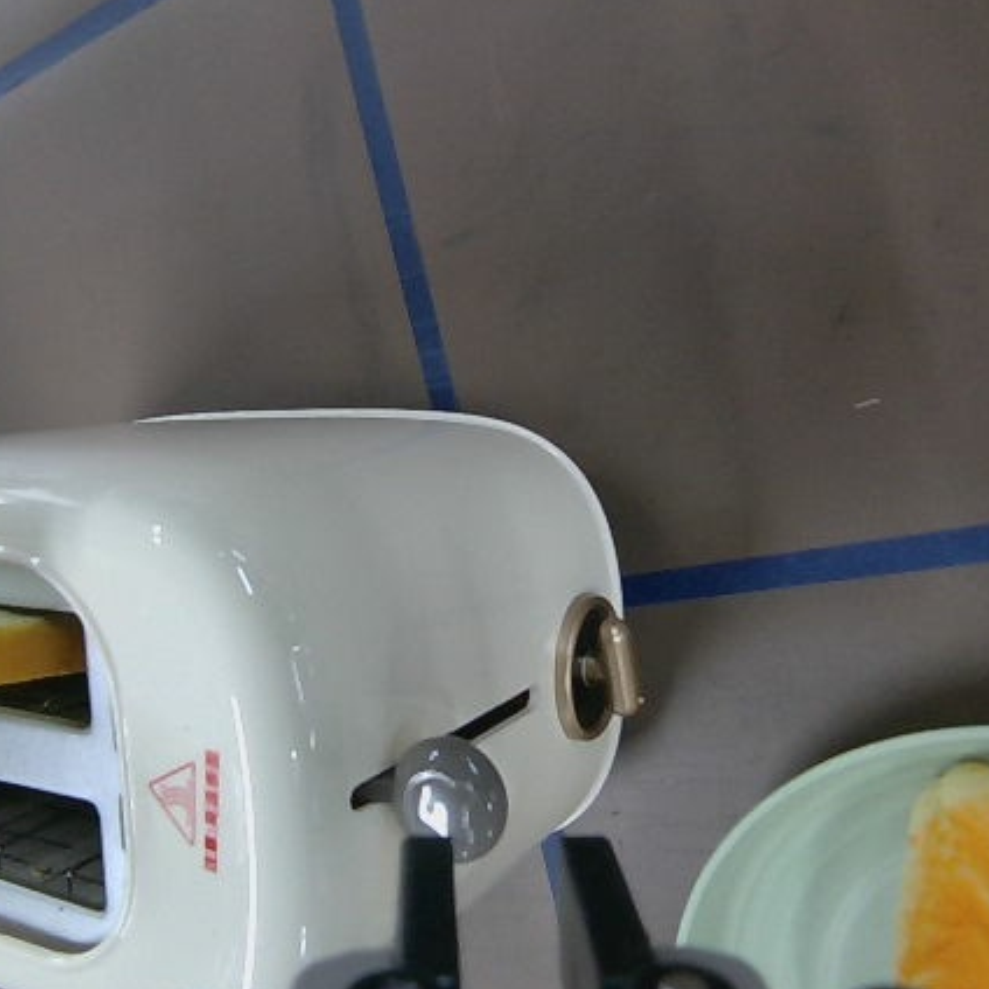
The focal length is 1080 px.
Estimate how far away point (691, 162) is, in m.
0.298
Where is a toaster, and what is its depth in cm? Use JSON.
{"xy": [327, 605], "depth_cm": 20.7}
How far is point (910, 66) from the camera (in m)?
0.267
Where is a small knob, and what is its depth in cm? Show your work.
Pixel: (451, 787)
Opposite edges: (396, 762), (505, 825)
Span in the image = sqrt((505 - 396)**2 + (825 - 762)**2) = 126 px
Real span ~ 2.4 cm
Distance = focal length * real span / span in the image = 1080 * 2.4 / 126 = 20.6 cm
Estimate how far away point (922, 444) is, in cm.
28.3
